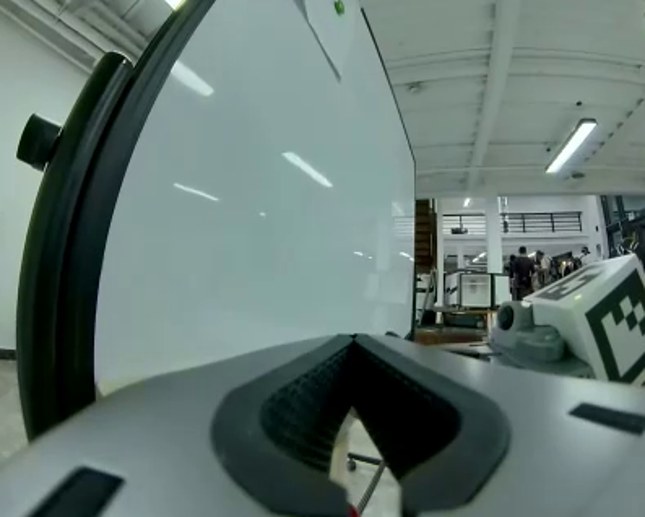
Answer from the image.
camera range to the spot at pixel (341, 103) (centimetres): 34.5
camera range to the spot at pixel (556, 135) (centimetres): 173.8
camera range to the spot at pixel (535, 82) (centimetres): 122.8
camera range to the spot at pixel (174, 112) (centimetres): 13.4
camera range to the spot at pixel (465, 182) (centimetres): 319.5
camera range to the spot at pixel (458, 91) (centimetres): 160.6
